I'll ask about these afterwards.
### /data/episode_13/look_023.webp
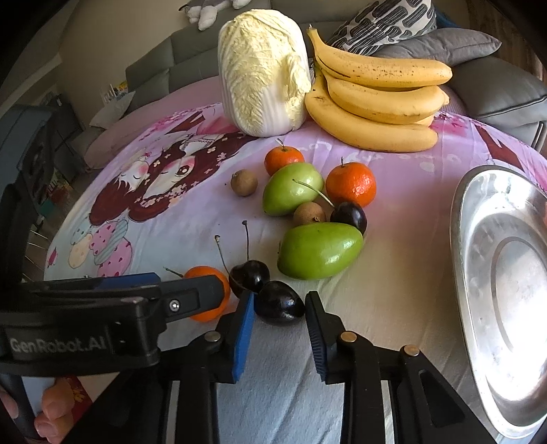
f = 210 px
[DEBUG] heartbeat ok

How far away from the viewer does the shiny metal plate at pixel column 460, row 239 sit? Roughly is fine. about 91 mm
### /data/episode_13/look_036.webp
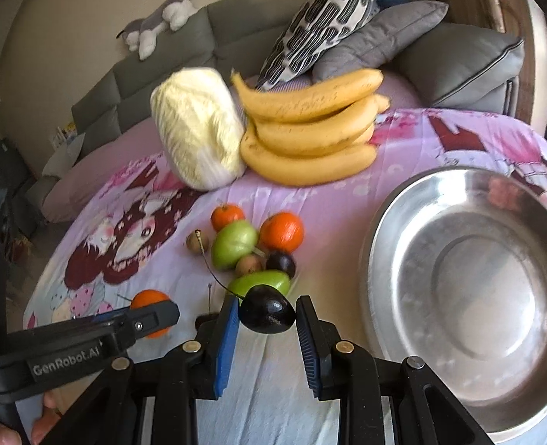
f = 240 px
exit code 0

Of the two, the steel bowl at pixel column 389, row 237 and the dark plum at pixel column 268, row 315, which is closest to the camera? the dark plum
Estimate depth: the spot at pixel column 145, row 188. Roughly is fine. about 422 mm
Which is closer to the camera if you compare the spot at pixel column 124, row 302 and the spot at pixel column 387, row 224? the spot at pixel column 387, row 224
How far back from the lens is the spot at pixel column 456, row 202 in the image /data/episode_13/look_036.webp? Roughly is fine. about 188 mm
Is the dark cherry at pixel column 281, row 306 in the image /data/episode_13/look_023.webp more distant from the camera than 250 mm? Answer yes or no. no
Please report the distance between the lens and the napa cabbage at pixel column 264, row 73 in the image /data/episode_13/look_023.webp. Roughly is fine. about 180 mm
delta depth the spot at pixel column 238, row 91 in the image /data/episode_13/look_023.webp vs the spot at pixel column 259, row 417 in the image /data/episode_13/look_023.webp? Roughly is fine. about 125 mm
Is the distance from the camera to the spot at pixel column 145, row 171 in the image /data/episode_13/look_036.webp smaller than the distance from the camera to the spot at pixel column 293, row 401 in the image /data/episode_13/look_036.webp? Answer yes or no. no
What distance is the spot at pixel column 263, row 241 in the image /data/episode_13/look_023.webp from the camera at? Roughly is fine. about 166 mm
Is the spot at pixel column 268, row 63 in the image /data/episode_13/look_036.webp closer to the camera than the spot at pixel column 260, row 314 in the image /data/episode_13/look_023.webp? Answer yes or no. no
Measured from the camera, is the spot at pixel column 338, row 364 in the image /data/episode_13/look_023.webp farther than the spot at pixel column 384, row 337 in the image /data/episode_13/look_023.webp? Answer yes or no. no
